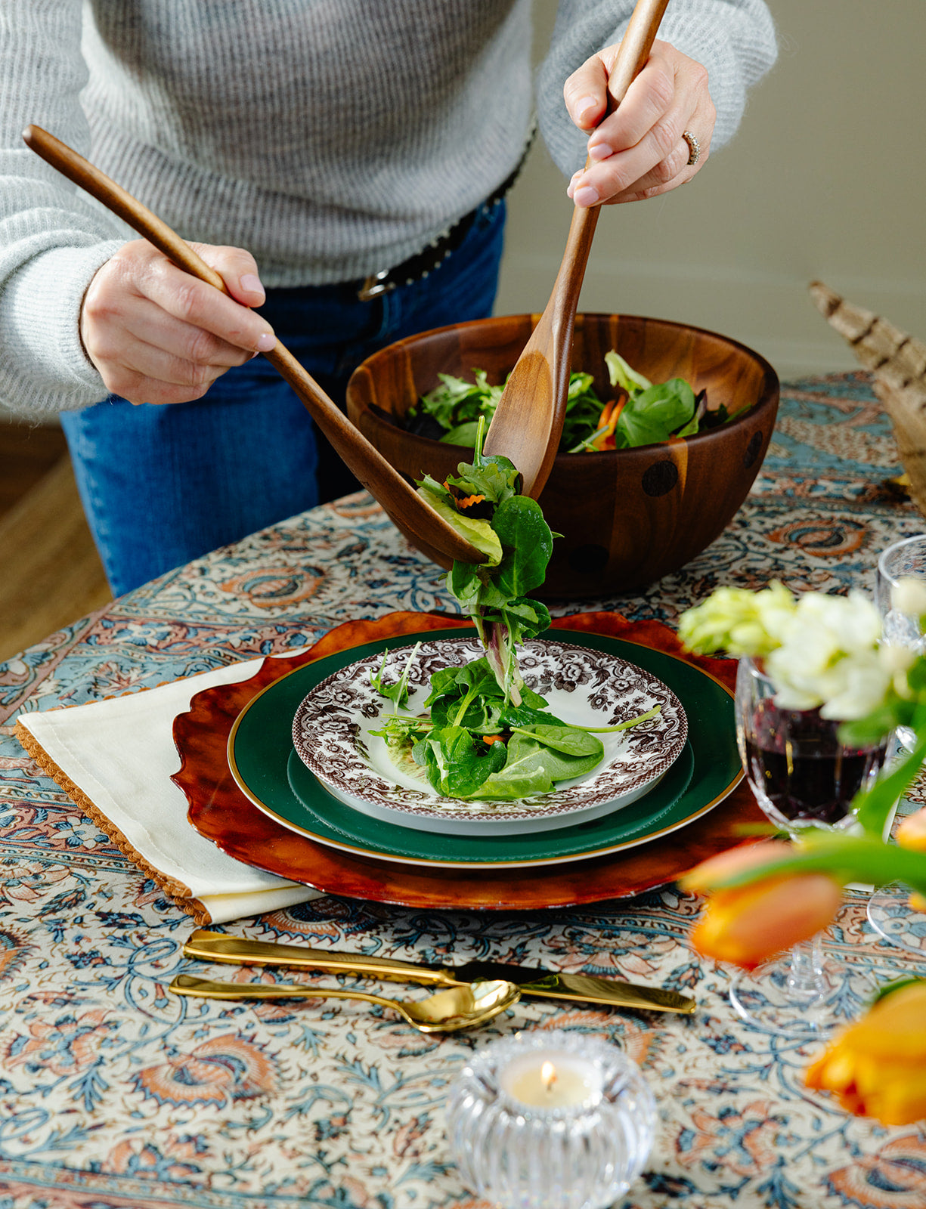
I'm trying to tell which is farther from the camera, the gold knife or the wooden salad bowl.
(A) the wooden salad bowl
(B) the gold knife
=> A
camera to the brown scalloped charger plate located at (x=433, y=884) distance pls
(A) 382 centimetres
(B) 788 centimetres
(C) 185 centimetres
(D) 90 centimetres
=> D
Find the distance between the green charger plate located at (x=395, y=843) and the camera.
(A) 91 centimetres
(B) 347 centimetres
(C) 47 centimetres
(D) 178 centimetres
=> A
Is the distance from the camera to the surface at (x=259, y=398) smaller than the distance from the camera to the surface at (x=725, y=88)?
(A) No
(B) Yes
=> A
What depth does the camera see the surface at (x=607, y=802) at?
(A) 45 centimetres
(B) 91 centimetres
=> B
